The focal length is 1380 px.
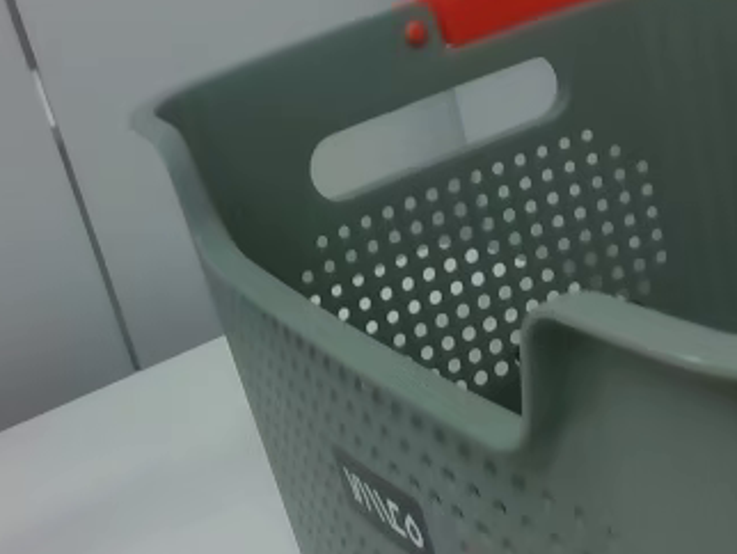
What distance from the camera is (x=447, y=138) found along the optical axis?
865 mm

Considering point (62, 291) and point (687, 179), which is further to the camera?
point (62, 291)

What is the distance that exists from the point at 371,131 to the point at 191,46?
12.5 centimetres

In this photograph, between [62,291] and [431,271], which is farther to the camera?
[62,291]

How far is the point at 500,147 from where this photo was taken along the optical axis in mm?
554

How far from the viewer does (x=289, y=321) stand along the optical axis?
14.12 inches

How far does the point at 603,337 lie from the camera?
218 mm

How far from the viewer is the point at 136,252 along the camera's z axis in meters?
0.830

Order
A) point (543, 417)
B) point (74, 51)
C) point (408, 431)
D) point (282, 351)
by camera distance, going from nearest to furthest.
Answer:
point (543, 417) → point (408, 431) → point (282, 351) → point (74, 51)

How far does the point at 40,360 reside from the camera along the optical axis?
0.829 meters

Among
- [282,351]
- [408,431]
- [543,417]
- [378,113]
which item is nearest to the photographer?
[543,417]

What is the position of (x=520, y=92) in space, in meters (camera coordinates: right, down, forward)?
(0.085, -0.103, 0.775)

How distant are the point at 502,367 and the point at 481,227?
61mm

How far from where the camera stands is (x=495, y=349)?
572mm

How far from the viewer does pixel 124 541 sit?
0.601 m

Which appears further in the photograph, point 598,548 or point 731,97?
point 731,97

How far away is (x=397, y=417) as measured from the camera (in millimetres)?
326

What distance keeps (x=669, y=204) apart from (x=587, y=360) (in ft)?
1.186

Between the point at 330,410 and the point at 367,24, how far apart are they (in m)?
0.196

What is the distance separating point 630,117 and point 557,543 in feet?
1.047

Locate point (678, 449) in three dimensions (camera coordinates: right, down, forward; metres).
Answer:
(0.050, 0.028, 0.225)

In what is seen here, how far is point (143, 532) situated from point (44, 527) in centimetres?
5.6

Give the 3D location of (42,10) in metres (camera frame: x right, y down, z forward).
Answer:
(-0.183, -0.150, 0.776)
